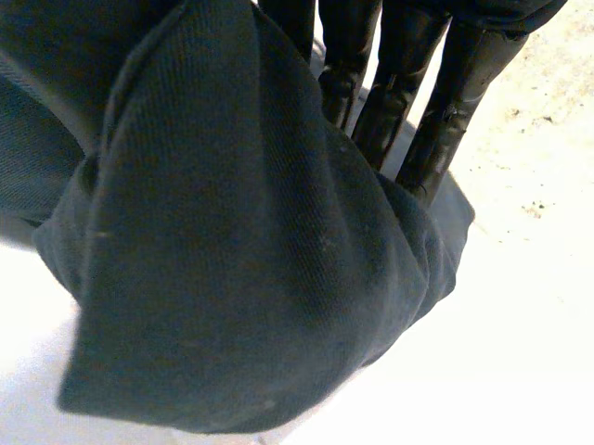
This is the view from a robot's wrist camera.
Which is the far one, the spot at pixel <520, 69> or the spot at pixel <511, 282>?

the spot at pixel <520, 69>

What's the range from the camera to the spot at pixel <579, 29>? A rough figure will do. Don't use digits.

forty-six centimetres

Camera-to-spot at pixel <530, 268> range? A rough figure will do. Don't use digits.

fifty-one centimetres

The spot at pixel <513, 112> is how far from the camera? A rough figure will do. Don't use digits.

fifty-one centimetres

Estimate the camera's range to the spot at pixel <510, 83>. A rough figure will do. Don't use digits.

fifty-one centimetres

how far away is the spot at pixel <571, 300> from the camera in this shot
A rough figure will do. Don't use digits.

forty-nine centimetres

